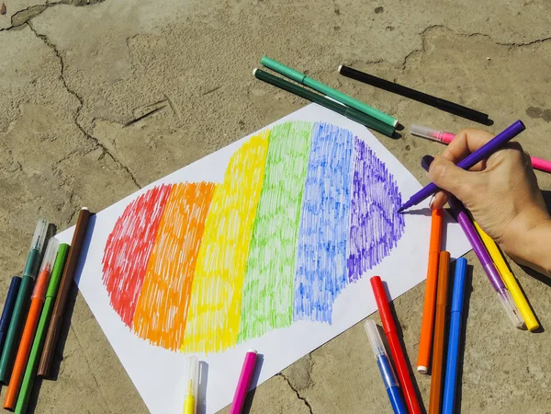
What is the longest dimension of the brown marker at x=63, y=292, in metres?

0.15

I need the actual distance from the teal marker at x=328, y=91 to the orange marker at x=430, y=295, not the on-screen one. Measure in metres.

0.24

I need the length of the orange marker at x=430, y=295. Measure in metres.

0.14

